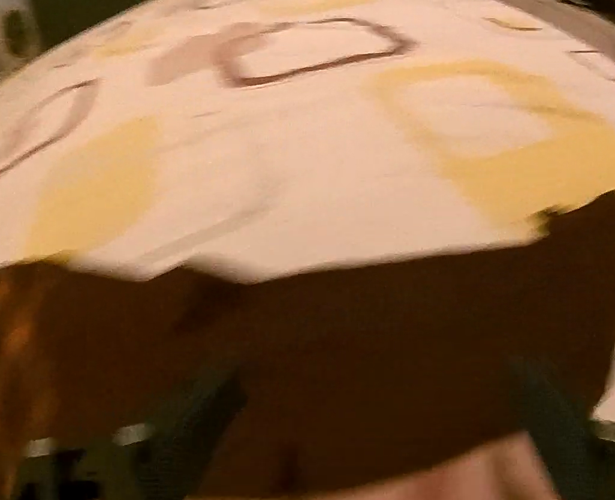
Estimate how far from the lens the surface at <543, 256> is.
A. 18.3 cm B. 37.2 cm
A.

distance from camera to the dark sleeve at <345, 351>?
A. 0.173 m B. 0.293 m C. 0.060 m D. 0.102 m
A.

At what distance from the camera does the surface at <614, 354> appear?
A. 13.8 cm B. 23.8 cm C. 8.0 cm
A.

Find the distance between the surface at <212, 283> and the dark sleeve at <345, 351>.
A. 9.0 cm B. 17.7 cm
A.

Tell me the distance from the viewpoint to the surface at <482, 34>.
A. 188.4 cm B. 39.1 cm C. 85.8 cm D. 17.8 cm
B.

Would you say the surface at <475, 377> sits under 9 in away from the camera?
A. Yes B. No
A.

